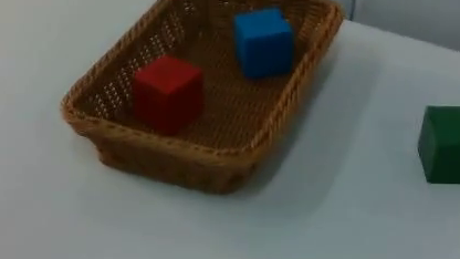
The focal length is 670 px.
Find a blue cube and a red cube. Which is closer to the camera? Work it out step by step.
Blue cube: pixel (264, 42), depth ≈ 67.8 cm
Red cube: pixel (168, 93), depth ≈ 60.6 cm
Compare the depths: 60.6 < 67.8
Closer: red cube
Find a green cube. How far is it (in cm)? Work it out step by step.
Location: (457, 144)
Endpoints: (458, 106), (458, 183)
Span in pixels = 183 − 106 = 77 px
True span ≈ 6.6 cm
Depth = focal length × true span / span in pixels = 670 × 6.6 / 77 = 57.4 cm
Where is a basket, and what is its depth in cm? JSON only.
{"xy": [171, 164], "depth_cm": 57.2}
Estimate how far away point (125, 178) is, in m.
0.613
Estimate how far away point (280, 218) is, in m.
0.568
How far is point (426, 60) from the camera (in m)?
0.740
